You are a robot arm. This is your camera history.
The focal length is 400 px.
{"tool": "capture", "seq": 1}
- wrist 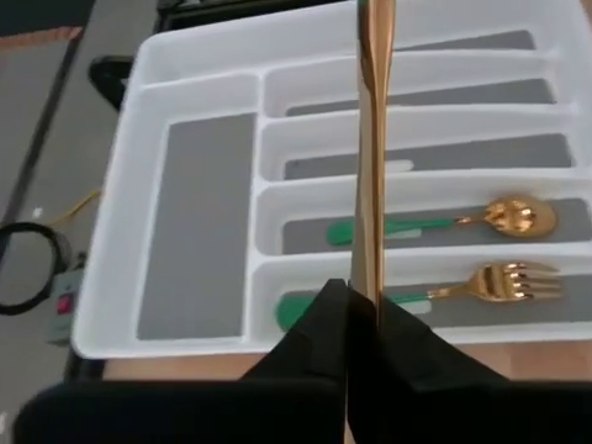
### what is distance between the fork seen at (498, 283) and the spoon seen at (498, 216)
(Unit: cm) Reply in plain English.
The segment joining the fork seen at (498, 283) and the spoon seen at (498, 216) has a length of 5.8 centimeters.

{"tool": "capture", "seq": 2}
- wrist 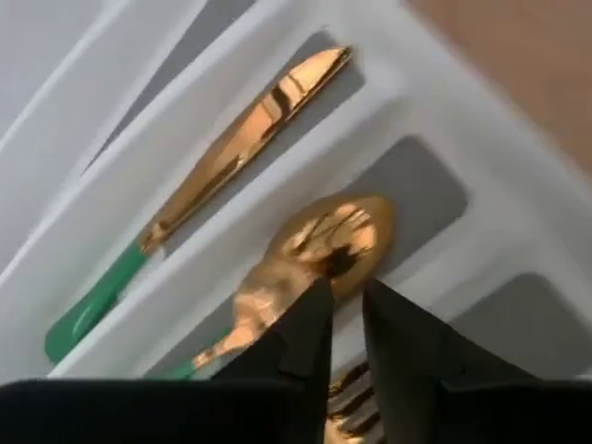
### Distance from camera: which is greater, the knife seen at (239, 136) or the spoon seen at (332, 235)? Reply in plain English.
Of the two, the knife seen at (239, 136) and the spoon seen at (332, 235), the farther is the knife.

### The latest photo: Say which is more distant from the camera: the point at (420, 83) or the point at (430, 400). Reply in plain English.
Out of the point at (420, 83) and the point at (430, 400), the one further from the camera is the point at (420, 83).

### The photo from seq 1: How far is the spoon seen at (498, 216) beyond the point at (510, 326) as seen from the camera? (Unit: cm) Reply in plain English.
Along the depth axis, the spoon seen at (498, 216) lies beyond the point at (510, 326) by 3.8 centimeters.

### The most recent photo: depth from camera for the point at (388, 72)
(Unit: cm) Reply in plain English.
Seen from the camera, the point at (388, 72) lies at a depth of 13.8 centimeters.

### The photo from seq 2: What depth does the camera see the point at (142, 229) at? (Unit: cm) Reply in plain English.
The point at (142, 229) appears at a camera distance of 19.9 centimeters.

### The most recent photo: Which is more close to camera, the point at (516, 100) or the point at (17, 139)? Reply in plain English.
In the comparison between the point at (516, 100) and the point at (17, 139), the closer to the camera is the point at (516, 100).

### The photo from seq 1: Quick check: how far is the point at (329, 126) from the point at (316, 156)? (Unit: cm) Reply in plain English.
The distance from the point at (329, 126) to the point at (316, 156) is 3.0 centimeters.

